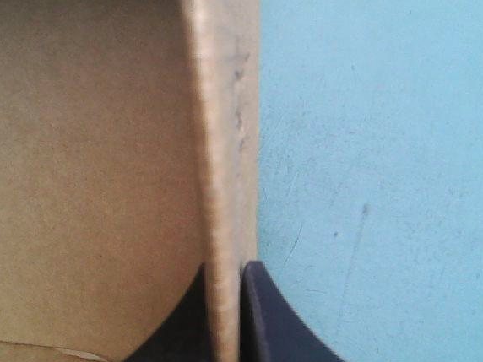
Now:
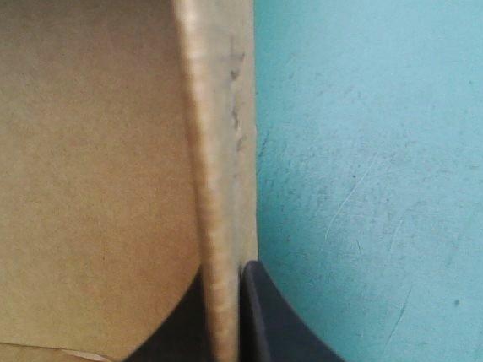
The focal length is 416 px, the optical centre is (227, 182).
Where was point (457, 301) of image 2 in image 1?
[336, 233]
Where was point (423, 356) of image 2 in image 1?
[310, 276]
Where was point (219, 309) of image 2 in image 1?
moved
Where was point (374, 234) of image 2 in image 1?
[276, 183]
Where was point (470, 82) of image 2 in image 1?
[351, 68]
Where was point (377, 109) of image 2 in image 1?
[282, 85]
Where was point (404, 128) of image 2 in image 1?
[302, 101]
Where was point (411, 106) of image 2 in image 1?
[308, 84]
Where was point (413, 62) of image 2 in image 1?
[310, 50]
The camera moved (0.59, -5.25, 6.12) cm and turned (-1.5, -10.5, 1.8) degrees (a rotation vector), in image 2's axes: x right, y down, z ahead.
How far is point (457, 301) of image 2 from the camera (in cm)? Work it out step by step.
Same point in image 1: (336, 233)
Lens distortion: small
Without the rotation = (336, 233) rotated by (1.5, 10.5, -1.8) degrees = (424, 220)
Shift in y = 220 - 301 = -81 px
Pixels from centre = 220 - 182 = 38 px
Depth = (focal length * move down - pixels from centre * move ahead) / shift = (416 * (-5.25) - 38 * 6.12) / (-81) = (-2184 - 232.56) / (-81) = -2416.56 / (-81) = 29.8 cm
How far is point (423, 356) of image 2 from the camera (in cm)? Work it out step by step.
Same point in image 1: (310, 276)
Lens distortion: small
Without the rotation = (310, 276) rotated by (1.5, 10.5, -1.8) degrees = (395, 266)
Shift in y = 266 - 356 = -90 px
Pixels from centre = 266 - 182 = 84 px
Depth = (focal length * move down - pixels from centre * move ahead) / shift = (416 * (-5.25) - 84 * 6.12) / (-90) = (-2184 - 514.08) / (-90) = -2698.08 / (-90) = 30.0 cm
